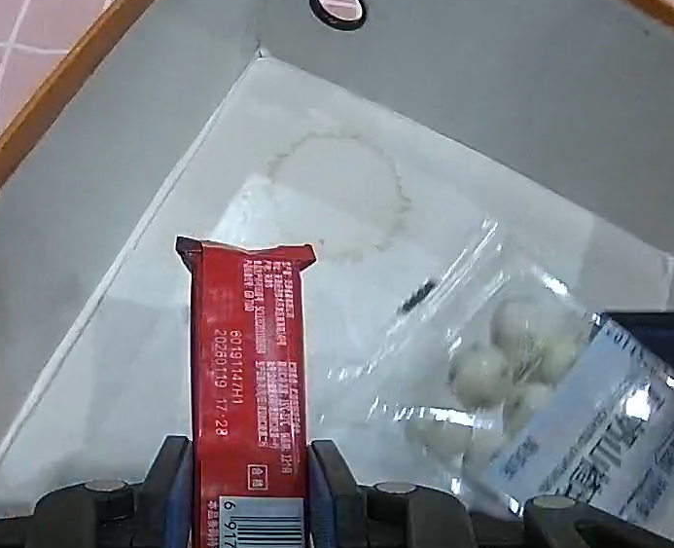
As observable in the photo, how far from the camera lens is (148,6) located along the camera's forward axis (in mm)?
177

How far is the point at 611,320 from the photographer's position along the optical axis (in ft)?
0.542

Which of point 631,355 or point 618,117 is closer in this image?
point 631,355

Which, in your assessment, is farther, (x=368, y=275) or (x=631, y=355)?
(x=368, y=275)

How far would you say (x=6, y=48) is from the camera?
11.12 inches

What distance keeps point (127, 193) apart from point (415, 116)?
0.420 ft

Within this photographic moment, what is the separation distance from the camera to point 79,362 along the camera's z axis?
236 millimetres

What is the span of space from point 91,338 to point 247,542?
0.421 ft

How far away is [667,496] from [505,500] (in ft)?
0.135

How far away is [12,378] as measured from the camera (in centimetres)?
20.4

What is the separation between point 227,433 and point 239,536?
22mm

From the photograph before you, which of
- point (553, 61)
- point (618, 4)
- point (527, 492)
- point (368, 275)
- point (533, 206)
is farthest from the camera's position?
point (533, 206)

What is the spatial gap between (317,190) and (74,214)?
0.355 feet

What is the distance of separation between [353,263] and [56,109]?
140 mm

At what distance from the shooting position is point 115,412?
0.232 m

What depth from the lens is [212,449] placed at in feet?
0.470

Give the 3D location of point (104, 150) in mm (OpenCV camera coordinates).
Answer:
(-66, -36, 198)

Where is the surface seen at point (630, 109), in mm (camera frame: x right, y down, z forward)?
(108, -60, 245)

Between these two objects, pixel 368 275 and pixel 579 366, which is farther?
pixel 368 275

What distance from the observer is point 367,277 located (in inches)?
10.62

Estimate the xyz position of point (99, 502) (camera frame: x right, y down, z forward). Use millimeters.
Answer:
(-35, 34, 100)

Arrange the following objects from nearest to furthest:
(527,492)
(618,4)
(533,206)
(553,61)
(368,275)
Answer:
1. (527,492)
2. (618,4)
3. (553,61)
4. (368,275)
5. (533,206)

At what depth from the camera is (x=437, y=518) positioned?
97 mm
